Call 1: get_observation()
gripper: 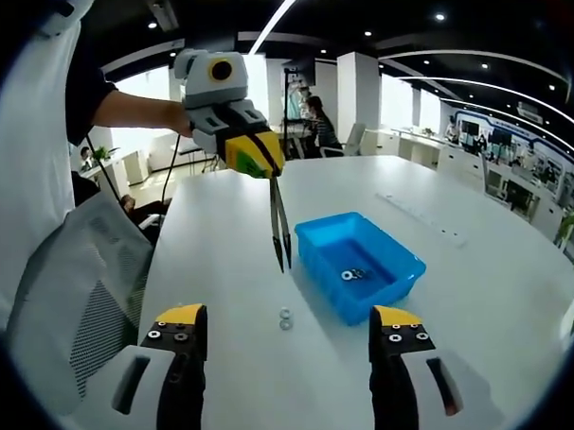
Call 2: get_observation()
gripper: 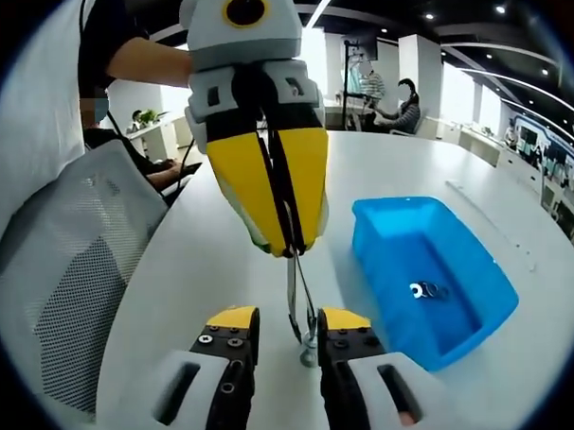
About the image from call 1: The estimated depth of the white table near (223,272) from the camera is 284 millimetres.
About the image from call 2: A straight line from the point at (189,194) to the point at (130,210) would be 117 millimetres long.
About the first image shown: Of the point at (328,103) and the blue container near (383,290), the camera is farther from the point at (328,103).
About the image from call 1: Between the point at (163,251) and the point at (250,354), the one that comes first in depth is the point at (250,354).
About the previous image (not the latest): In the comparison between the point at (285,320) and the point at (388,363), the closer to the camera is the point at (388,363).
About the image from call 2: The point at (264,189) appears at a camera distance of 68 millimetres.
